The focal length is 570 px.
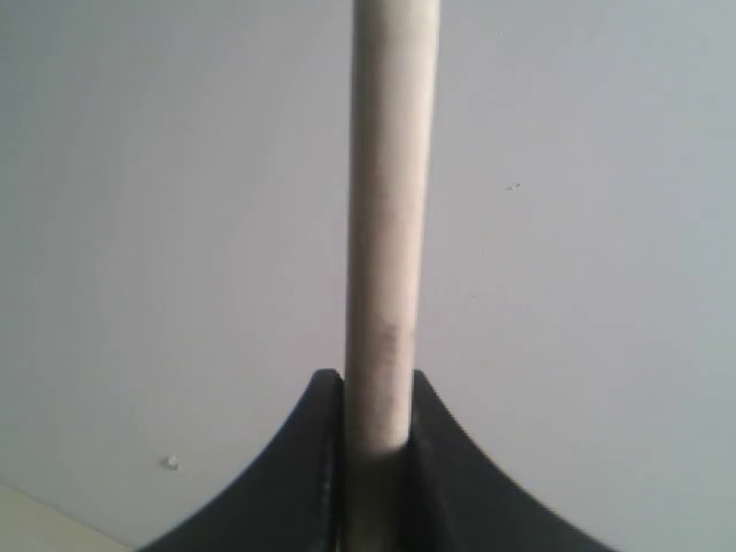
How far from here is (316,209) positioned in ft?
1.931

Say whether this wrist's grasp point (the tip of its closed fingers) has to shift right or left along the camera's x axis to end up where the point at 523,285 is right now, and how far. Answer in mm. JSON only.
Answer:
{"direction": "right", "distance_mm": 147}

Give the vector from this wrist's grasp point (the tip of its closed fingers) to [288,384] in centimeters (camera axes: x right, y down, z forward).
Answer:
(-8.5, 11.1, 50.0)

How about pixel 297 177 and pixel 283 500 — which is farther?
pixel 297 177

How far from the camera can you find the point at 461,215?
1.777ft

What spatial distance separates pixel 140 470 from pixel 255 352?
228 millimetres

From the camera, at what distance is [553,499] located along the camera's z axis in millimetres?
534

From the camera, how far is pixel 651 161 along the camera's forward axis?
486mm

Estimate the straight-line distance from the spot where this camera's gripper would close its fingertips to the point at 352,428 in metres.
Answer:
0.028

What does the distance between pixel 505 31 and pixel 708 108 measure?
18.1 cm

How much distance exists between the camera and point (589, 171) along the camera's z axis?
0.503 m

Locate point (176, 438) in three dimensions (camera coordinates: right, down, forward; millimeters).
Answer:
(-225, 219, 677)

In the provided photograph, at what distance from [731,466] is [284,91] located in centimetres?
53.4

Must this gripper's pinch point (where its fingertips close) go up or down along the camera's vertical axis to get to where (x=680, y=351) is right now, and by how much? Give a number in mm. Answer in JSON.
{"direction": "down", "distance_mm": 52}

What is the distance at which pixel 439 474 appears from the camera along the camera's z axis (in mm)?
78

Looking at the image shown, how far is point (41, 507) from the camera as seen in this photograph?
739 mm

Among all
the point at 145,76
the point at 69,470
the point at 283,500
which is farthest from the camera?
the point at 69,470

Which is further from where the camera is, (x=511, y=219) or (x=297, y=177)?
(x=297, y=177)

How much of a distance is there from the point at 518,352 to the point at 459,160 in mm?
190

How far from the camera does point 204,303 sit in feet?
2.118

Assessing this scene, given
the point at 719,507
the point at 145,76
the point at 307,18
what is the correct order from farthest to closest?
1. the point at 145,76
2. the point at 307,18
3. the point at 719,507

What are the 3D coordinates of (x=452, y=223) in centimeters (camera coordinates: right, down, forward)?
(8.3, -2.9, 54.5)

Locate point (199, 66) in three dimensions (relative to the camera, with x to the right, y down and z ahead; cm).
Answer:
(-17.9, -20.2, 61.3)

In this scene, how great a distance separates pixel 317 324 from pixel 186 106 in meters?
0.278

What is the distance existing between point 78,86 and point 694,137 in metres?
0.644

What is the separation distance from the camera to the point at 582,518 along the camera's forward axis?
526mm
